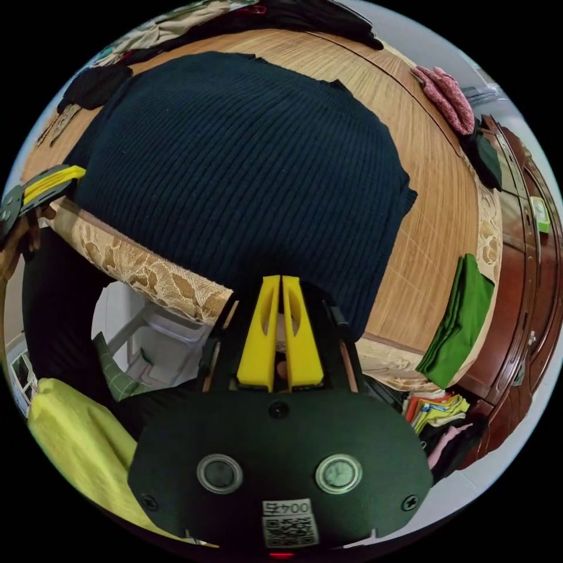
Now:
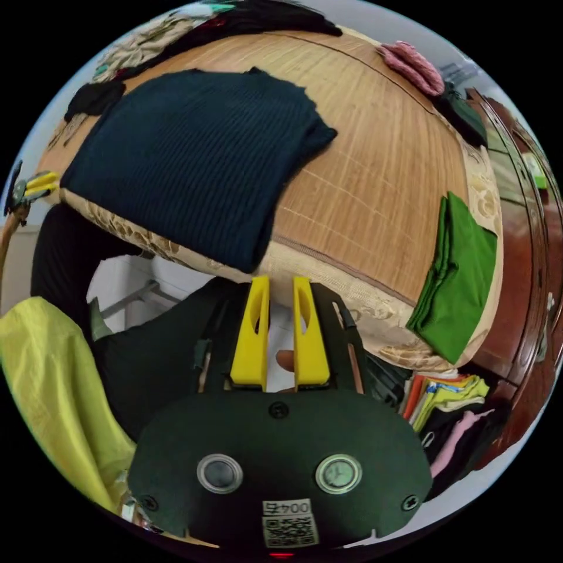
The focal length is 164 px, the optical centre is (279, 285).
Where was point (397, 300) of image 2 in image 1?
[414, 354]
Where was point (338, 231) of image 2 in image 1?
[391, 313]
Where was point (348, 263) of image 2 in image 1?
[392, 336]
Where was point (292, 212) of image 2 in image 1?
hidden
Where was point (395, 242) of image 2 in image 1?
[424, 311]
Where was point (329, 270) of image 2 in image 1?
[379, 345]
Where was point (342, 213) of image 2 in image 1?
[397, 295]
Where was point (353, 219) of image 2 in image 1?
[403, 299]
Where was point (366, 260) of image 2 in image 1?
[403, 331]
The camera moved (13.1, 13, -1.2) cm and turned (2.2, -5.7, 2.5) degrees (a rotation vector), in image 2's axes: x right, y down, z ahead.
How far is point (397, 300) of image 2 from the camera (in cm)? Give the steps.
Same point in image 1: (414, 354)
Lens distortion: too large to triangulate
Depth by eye ≈ 26.1 cm
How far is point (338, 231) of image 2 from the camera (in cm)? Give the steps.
Same point in image 1: (391, 313)
Lens distortion: too large to triangulate
Depth by eye ≈ 23.4 cm
